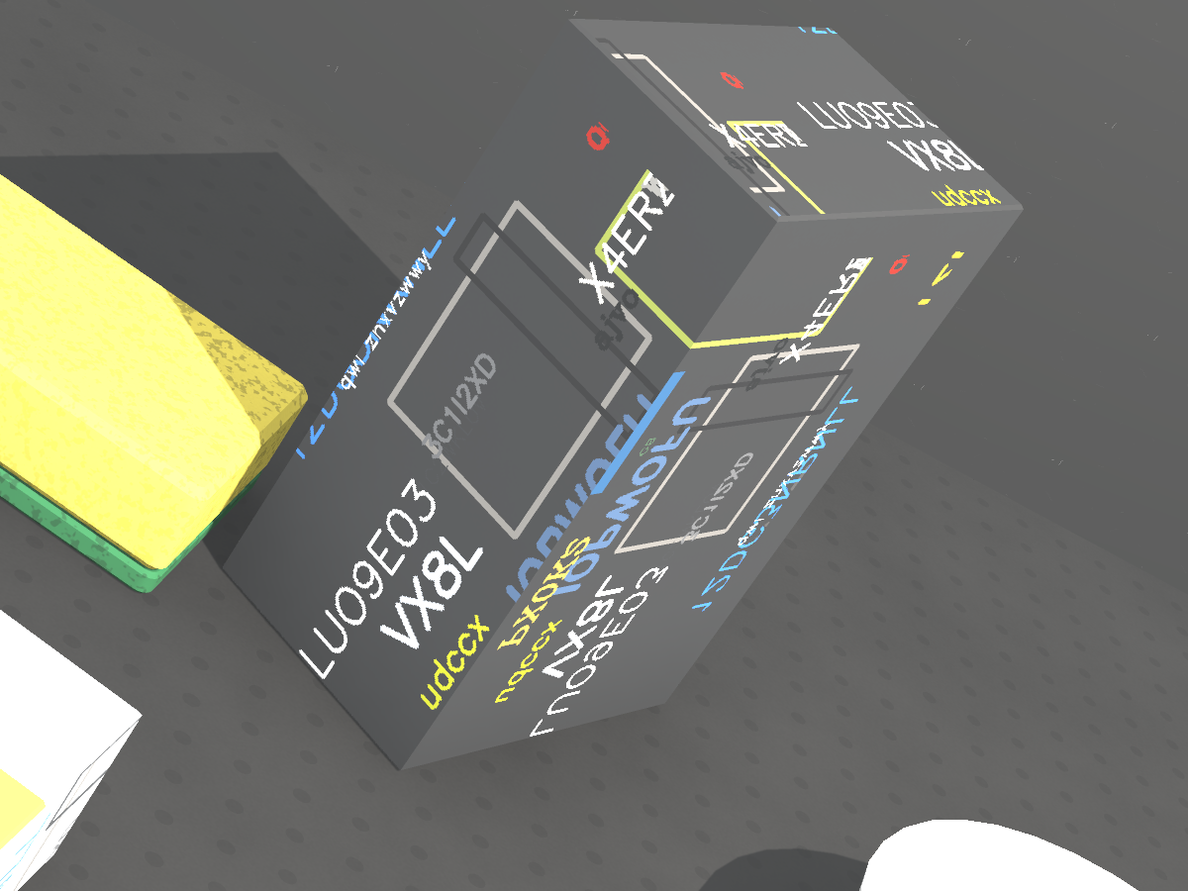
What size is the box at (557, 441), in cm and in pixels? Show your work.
Real span ≈ 18.4 cm
Edge pixels: (355, 720), (847, 43)
Span in pixels = √((847 − 355)² + (720 − 43)²) = 837 px
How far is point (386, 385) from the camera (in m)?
0.71
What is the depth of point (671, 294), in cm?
66.6
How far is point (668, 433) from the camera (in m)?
0.69
